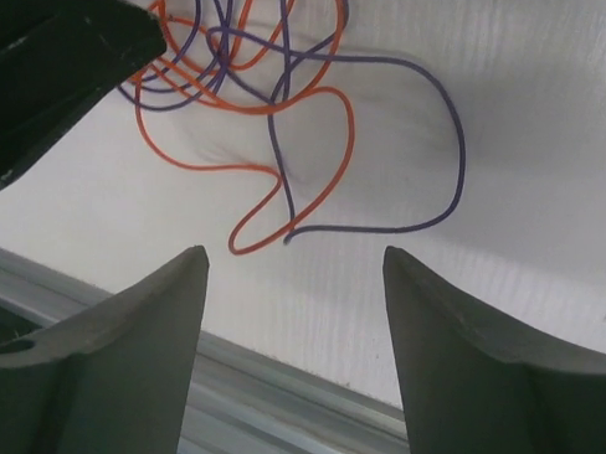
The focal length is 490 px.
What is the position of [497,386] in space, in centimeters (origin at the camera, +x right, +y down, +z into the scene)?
(2.6, 2.1, 6.5)

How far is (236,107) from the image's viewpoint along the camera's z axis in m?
0.193

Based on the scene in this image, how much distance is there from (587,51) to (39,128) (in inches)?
6.02

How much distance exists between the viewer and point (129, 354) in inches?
3.25

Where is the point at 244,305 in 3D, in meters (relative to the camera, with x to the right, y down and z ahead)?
(-0.028, 0.037, 0.230)

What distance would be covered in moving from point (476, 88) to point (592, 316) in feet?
0.285

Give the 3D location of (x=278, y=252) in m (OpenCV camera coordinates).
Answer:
(-0.010, 0.011, 0.210)

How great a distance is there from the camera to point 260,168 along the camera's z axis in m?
0.199

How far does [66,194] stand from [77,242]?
0.028 m

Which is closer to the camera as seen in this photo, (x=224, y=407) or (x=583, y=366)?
(x=583, y=366)

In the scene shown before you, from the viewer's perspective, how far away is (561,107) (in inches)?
5.75

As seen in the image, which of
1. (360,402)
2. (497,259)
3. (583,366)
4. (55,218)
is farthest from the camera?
(55,218)

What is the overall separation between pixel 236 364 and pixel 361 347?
73mm

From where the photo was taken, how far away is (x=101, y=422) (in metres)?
0.071

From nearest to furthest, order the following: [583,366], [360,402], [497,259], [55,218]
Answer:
1. [583,366]
2. [497,259]
3. [360,402]
4. [55,218]

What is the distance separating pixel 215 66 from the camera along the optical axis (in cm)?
19.1

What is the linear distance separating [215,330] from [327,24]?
15.5 centimetres

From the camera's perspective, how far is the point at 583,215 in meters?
0.155

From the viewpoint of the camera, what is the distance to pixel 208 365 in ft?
0.849

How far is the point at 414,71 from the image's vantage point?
0.526ft

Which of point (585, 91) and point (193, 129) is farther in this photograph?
point (193, 129)

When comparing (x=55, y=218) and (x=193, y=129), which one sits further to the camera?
(x=55, y=218)

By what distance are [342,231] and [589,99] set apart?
0.095 m
